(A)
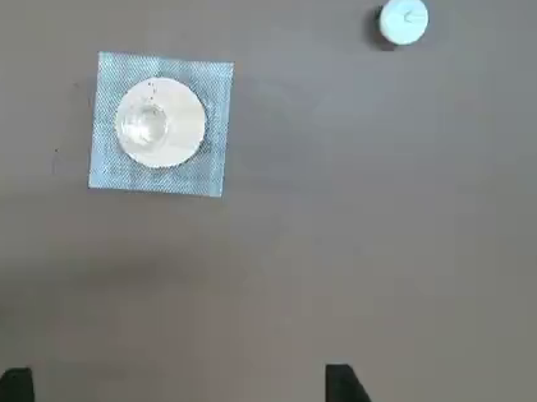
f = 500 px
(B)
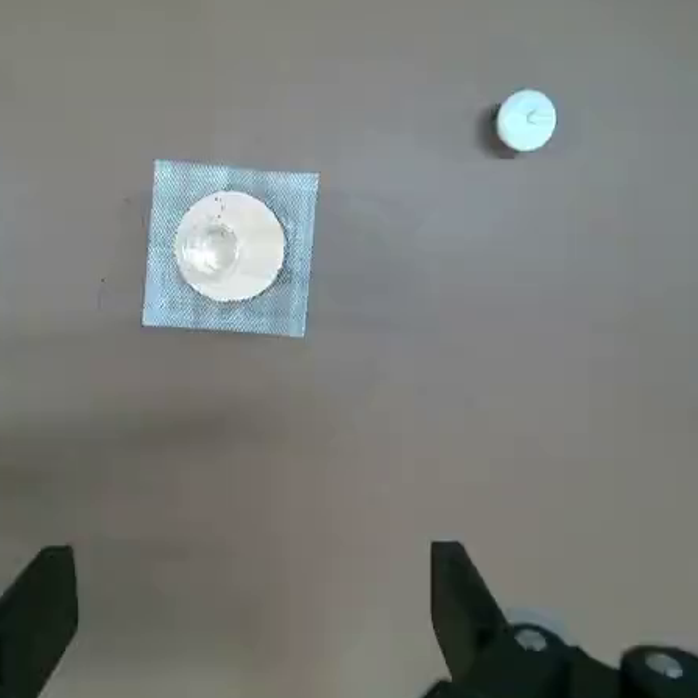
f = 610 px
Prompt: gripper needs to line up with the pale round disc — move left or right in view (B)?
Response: left

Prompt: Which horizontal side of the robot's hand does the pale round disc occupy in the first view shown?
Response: left

